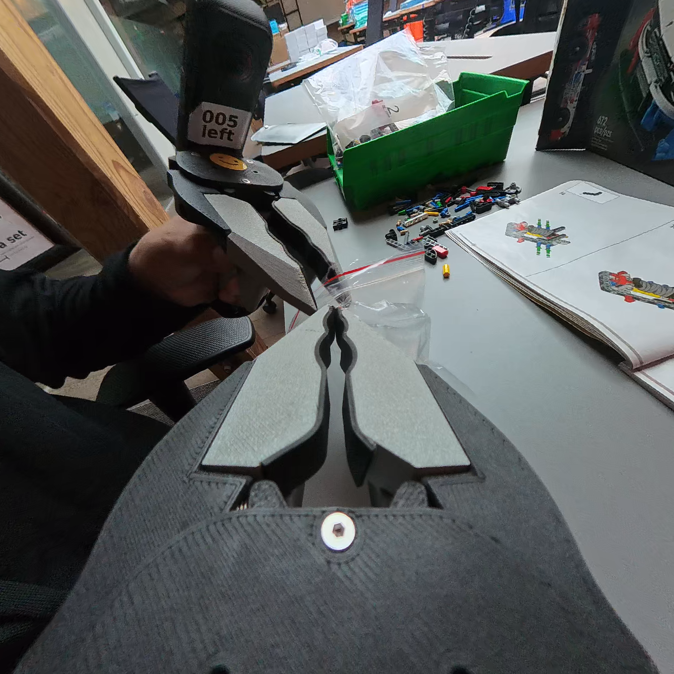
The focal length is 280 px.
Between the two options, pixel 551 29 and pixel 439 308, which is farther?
pixel 551 29

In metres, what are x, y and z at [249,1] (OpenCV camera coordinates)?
(-0.049, -0.186, 0.157)

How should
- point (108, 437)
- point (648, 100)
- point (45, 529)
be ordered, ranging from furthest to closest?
point (648, 100), point (108, 437), point (45, 529)

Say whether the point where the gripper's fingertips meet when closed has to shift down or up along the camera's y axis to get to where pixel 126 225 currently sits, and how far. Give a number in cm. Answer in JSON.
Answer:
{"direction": "up", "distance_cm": 26.9}

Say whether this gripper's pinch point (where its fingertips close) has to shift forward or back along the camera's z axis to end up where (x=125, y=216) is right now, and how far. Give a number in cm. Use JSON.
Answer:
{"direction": "forward", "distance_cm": 55.4}

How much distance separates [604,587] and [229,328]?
1.392 feet

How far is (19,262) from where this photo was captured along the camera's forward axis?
47.7 centimetres

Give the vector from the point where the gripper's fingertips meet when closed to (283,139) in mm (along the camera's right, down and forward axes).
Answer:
(-121, -433, 488)

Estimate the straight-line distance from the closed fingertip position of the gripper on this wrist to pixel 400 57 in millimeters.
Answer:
594

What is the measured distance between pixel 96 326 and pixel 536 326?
1.499ft

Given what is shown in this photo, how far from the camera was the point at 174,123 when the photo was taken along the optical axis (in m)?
0.994

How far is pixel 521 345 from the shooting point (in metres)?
0.256

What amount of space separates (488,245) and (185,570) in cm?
40.5

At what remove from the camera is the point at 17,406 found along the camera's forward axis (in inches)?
8.24

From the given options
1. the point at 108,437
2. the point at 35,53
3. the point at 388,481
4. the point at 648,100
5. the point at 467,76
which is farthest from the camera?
the point at 35,53

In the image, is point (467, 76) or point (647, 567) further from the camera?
point (467, 76)

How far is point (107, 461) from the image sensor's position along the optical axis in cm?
23.6

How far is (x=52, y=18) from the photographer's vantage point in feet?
9.336

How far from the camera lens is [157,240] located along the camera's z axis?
229mm

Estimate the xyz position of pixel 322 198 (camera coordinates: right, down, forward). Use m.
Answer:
(-0.031, -0.290, 0.594)

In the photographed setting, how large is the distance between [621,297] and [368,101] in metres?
0.483

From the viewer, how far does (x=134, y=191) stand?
0.741 metres

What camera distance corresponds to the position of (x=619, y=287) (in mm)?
259

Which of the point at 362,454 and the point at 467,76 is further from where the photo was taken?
the point at 467,76

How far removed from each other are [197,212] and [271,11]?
736.4cm

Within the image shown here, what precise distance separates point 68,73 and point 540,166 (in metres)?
4.908

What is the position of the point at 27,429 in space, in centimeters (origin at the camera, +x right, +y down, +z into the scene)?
(-22.4, 6.7, 20.5)
